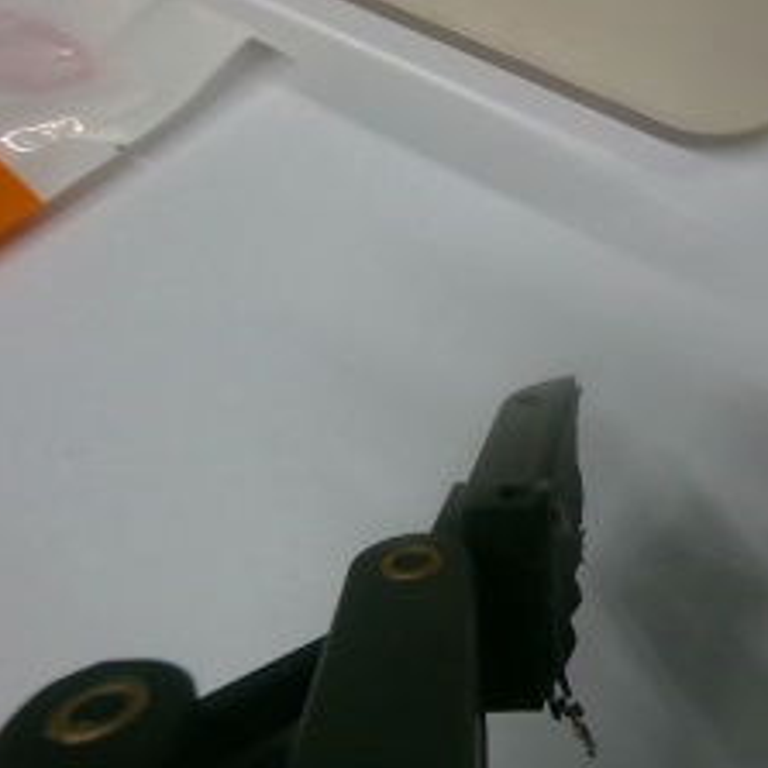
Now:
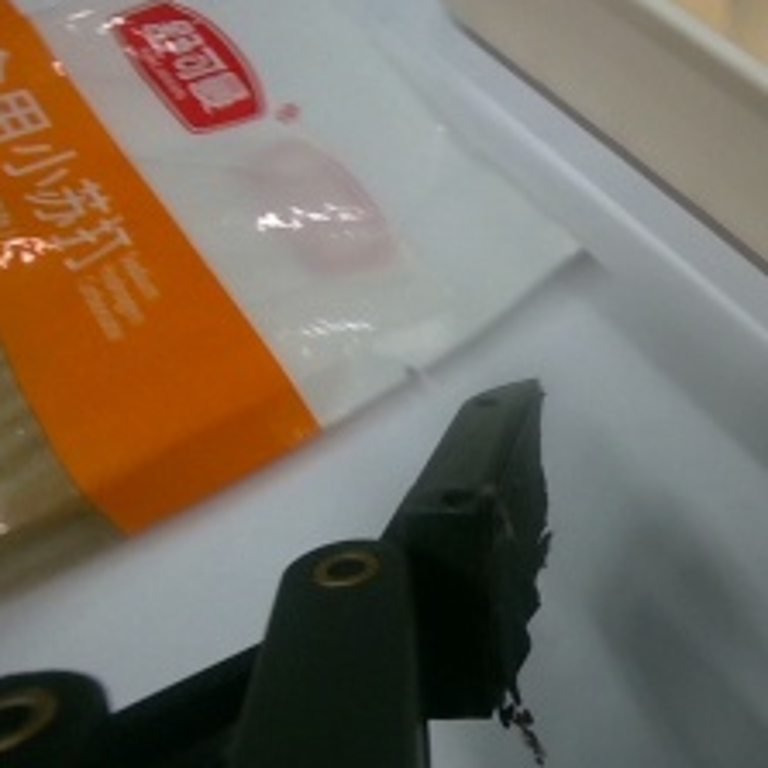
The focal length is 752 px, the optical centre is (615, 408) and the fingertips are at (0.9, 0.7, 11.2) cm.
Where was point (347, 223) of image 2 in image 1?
[54, 61]
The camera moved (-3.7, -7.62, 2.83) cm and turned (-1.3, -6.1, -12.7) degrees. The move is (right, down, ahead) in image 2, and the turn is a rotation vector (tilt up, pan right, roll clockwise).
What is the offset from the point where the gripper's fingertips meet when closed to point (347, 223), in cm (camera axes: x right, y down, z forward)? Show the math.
Same point in image 1: (54, 61)
Lens distortion: small
With the camera's turn undone = (54, 61) rotated by (1.3, 6.1, 12.7) degrees = (248, -38)
Disparity in y = -38 - 223 = -261 px
Pixels from centre = -38 - 408 = -446 px
Depth = (focal length * move down - pixels from centre * move ahead) / disparity = (752 * (-7.62) - (-446) * 2.83) / (-261) = (-5730.24 - (-1262.18)) / (-261) = -4468.06 / (-261) = 17.1 cm
Right of the camera = (x - centre x) * depth / focal length = (347 - 615) * 17.1 / 752 = -6.1 cm
Down from the camera = (y - centre y) * depth / focal length = (223 - 408) * 17.1 / 752 = -4.2 cm
From the fingertips = (right, down, depth) - fingertips = (-6.1, -4.2, 17.1) - (0.9, 0.7, 11.2) = (-7.0, -4.9, 5.9) cm
Between the fingers? no
